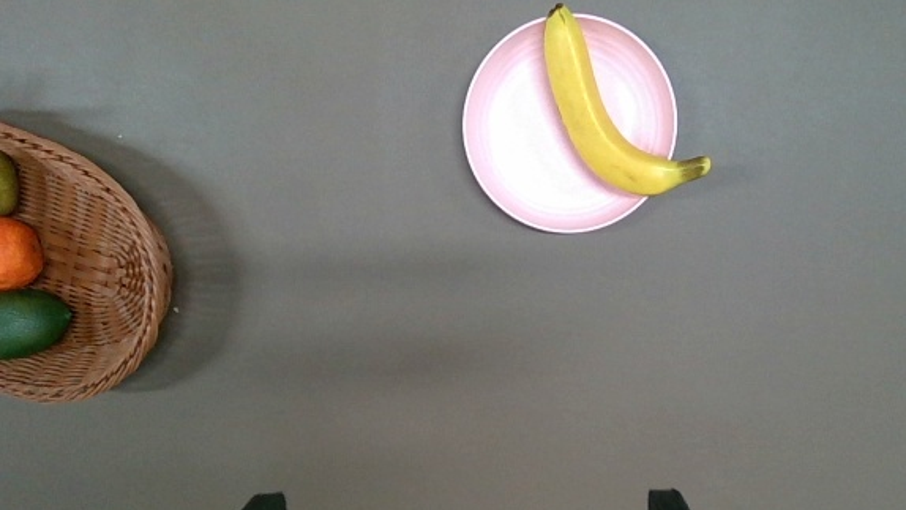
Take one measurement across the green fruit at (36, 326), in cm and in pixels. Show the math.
Real size ~ 5.9 cm
Opposite edges: (36, 289), (36, 352)
Size in pixels = 352 - 289 = 63 px
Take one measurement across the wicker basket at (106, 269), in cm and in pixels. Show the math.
Real size ~ 22.2 cm
Opposite edges: (86, 160), (86, 397)
Size in pixels = 397 - 160 = 237 px
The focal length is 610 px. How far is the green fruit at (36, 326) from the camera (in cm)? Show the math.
Distance = focal length * real size / size in pixels = 610 * 5.9 / 63 = 57.1 cm
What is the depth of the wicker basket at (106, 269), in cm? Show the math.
Distance = focal length * real size / size in pixels = 610 * 22.2 / 237 = 57.1 cm
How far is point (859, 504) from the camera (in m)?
0.64
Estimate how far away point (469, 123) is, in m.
0.56
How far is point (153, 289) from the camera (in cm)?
54.5
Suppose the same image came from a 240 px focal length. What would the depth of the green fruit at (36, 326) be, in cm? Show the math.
Distance = focal length * real size / size in pixels = 240 * 5.9 / 63 = 22.5 cm
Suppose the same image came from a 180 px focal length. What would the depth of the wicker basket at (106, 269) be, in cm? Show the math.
Distance = focal length * real size / size in pixels = 180 * 22.2 / 237 = 16.9 cm
